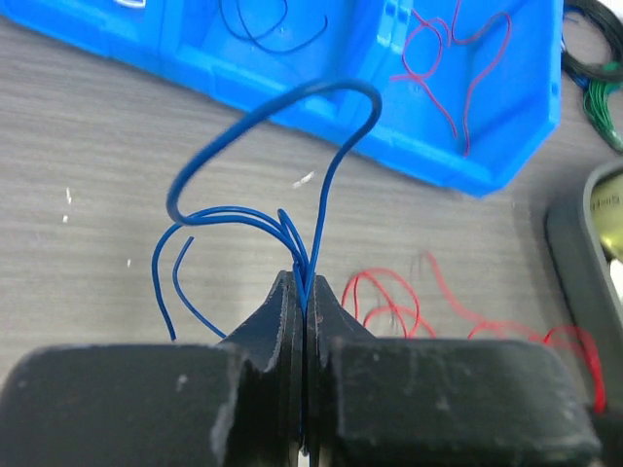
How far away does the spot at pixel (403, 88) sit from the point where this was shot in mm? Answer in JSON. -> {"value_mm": 400}
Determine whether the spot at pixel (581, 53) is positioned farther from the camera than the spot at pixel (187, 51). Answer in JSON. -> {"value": true}
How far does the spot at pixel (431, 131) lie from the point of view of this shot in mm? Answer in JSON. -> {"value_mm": 397}
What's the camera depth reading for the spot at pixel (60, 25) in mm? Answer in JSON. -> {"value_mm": 276}
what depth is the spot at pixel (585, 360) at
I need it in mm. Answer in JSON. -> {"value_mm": 387}
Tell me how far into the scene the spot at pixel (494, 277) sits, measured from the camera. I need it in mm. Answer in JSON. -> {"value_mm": 379}
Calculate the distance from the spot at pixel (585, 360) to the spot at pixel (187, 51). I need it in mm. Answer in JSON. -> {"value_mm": 468}
